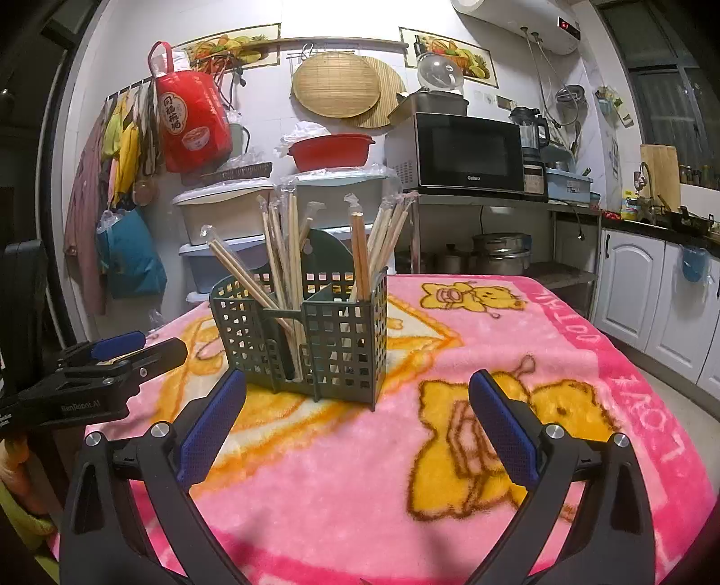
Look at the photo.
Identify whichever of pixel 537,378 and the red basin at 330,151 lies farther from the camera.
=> The red basin at 330,151, I'd say.
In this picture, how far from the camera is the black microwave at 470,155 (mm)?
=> Looks like 771 millimetres.
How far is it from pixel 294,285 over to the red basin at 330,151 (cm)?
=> About 67 centimetres apart.
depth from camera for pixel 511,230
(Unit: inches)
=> Looks like 52 inches.
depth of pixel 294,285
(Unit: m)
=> Pixel 294,285 sits about 0.27 metres away.
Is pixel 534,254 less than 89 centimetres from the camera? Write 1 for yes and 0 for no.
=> 0
